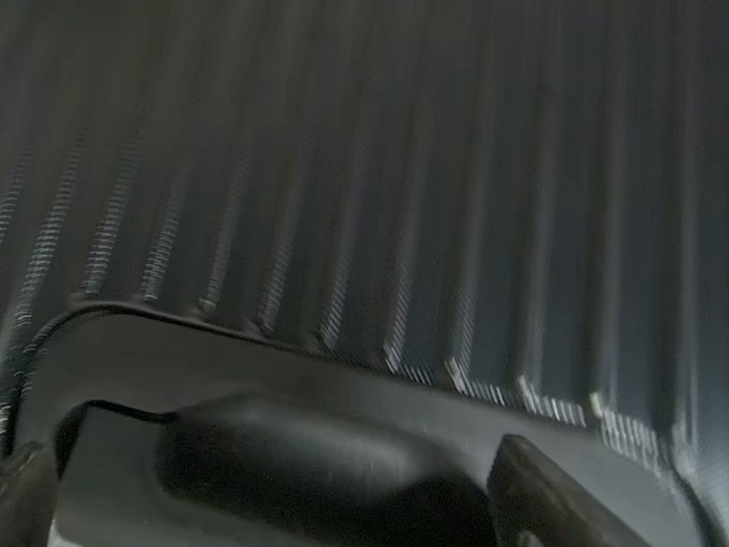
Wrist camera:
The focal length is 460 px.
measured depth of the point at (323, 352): 6 in
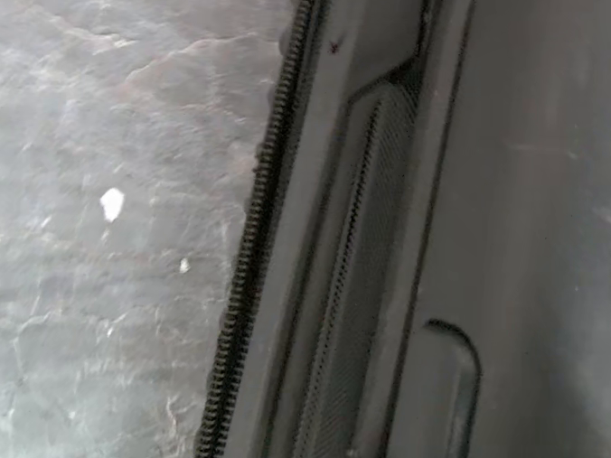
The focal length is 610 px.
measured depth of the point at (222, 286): 11 in
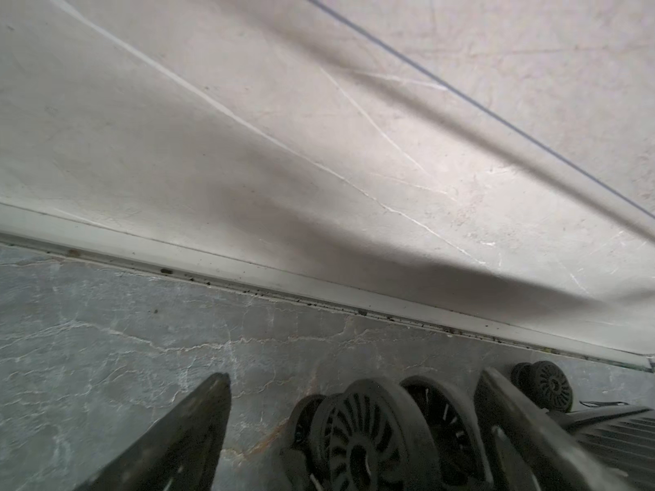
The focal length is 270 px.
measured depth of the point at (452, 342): 13 in
